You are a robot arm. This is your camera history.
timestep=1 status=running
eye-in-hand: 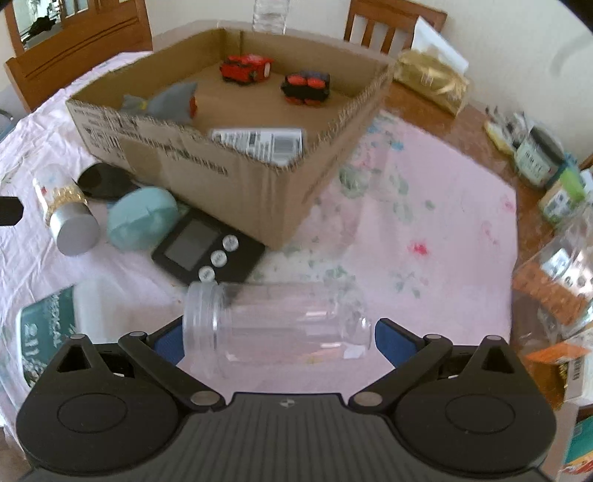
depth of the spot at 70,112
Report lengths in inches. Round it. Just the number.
7
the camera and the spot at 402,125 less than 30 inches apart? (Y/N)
Y
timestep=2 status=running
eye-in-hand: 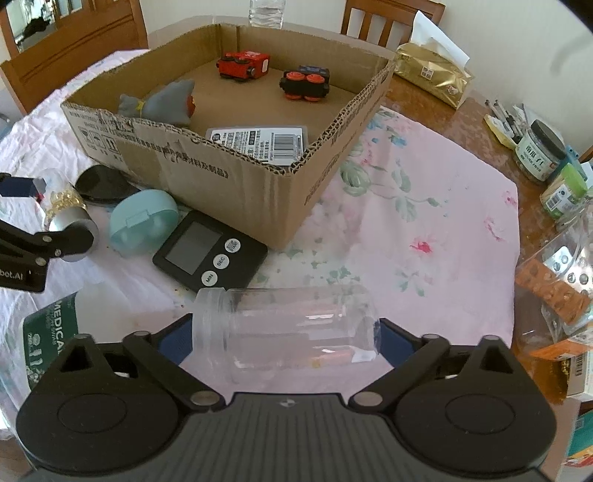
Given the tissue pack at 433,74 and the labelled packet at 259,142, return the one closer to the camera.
labelled packet
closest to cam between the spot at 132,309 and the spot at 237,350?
spot at 237,350
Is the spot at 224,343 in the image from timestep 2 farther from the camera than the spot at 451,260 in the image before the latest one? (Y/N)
N
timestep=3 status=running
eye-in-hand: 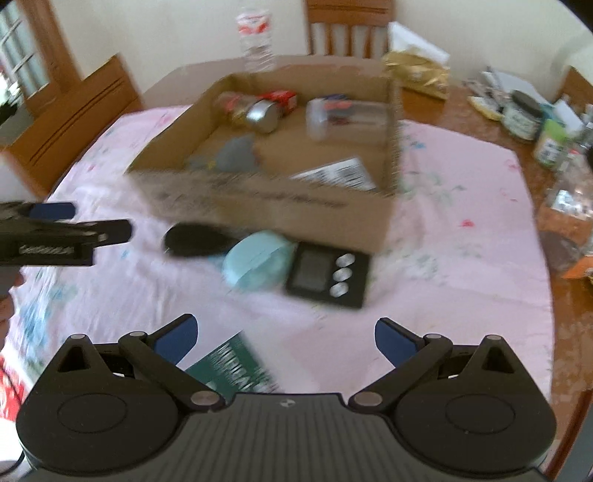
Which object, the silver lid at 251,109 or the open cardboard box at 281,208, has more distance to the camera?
silver lid
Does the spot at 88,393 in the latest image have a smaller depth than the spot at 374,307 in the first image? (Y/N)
Y
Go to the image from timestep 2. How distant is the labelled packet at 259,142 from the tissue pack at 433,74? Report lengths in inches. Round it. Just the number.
13
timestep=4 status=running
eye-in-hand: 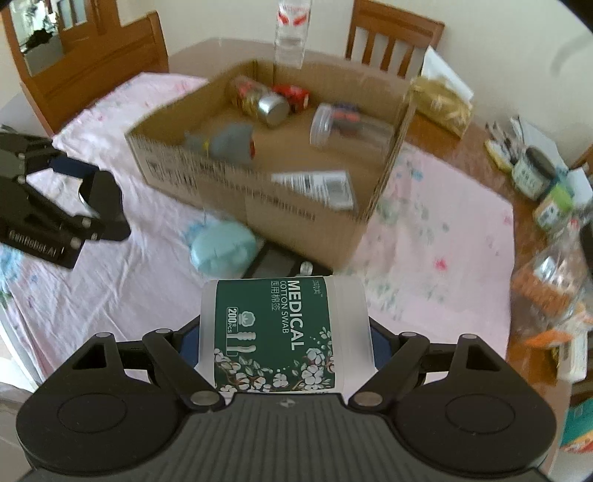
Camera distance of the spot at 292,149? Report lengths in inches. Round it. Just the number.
12
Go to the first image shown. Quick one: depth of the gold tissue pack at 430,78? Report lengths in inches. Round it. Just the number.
13
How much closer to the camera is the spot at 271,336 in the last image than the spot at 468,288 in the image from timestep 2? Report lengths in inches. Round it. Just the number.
3
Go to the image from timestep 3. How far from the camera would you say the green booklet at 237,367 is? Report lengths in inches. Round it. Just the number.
6
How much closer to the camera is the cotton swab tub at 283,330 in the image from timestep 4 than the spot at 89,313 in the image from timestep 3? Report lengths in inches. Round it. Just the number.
5
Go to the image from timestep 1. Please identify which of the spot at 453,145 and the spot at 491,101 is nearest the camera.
spot at 453,145
